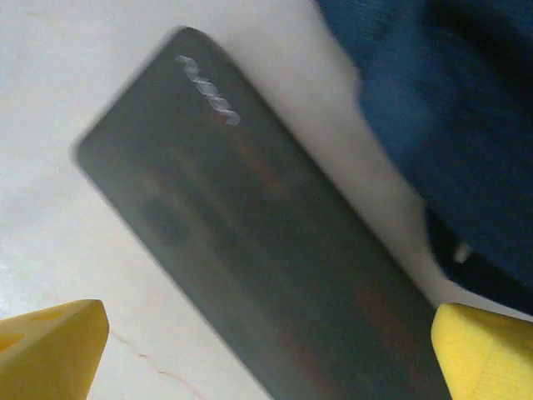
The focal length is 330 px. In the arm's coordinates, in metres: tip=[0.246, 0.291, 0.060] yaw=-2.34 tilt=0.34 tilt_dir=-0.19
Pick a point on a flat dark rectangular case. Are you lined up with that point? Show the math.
Flat dark rectangular case: pixel (266, 242)
Spot straight below the gripper: (283, 278)
Gap right in the picture ≈ -0.005 m
Gap up in the picture ≈ 0.014 m
Picture right, in the arm's axes = (cos(yaw), sin(yaw)) = (cos(-2.34), sin(-2.34)) = (-0.696, -0.718)
Picture up, in the arm's axes = (-sin(yaw), cos(yaw)) = (0.718, -0.696)
Move = gap right × picture right + gap up × picture up = -0.005 × (-0.696, -0.718) + 0.014 × (0.718, -0.696) = (0.014, -0.006) m
Goal = tip + move = (0.246, 0.291) + (0.014, -0.006) = (0.260, 0.285) m
Length of the move = √(0.014² + (-0.006)²) = 0.015 m
Lined up (within 0.02 m)? 0.015 < 0.02, so yes
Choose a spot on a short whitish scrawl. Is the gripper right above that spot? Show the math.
Short whitish scrawl: pixel (208, 89)
Spot straight below the gripper: (283, 278)
Gap right in the picture ≈ -0.026 m
Gap up in the picture ≈ 0.067 m
Picture right, in the arm's axes = (cos(yaw), sin(yaw)) = (cos(-2.34), sin(-2.34)) = (-0.696, -0.718)
Picture up, in the arm's axes = (-sin(yaw), cos(yaw)) = (0.718, -0.696)
Move = gap right × picture right + gap up × picture up = -0.026 × (-0.696, -0.718) + 0.067 × (0.718, -0.696) = (0.066, -0.028) m
Goal = tip + move = (0.246, 0.291) + (0.066, -0.028) = (0.312, 0.263) m
Length of the move = √(0.066² + (-0.028)²) = 0.072 m
Lined up (within 0.02 m)? 0.072 ≥ 0.02, so no
